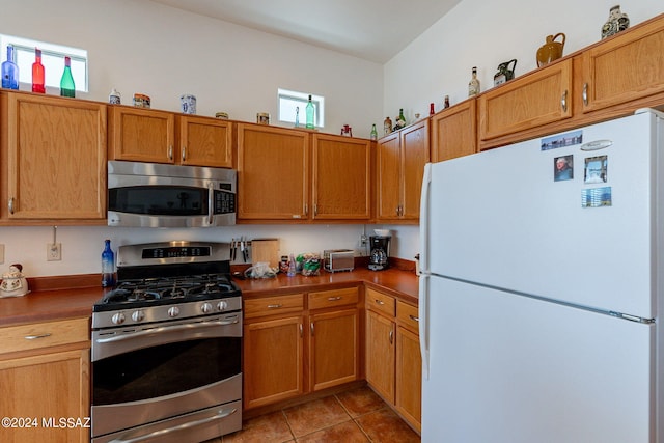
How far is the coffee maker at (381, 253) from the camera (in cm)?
300.4
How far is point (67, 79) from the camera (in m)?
2.00
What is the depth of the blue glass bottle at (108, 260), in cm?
219.5
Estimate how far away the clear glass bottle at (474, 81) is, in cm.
209.6
